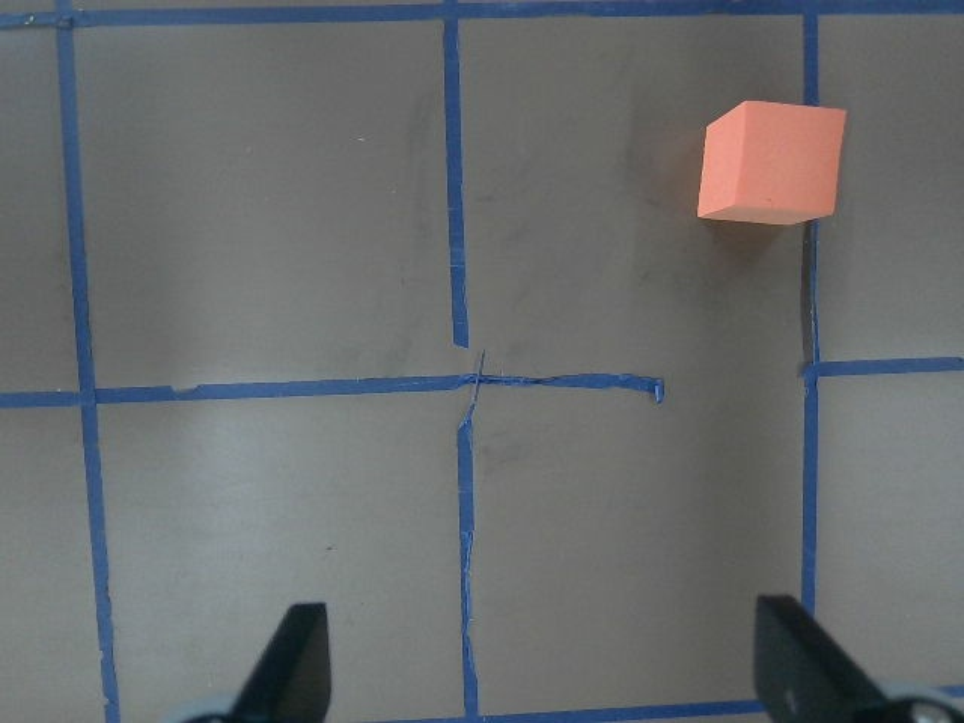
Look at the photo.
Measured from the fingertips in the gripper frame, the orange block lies 14.8 centimetres right, 15.1 centimetres up and 25.3 centimetres forward.
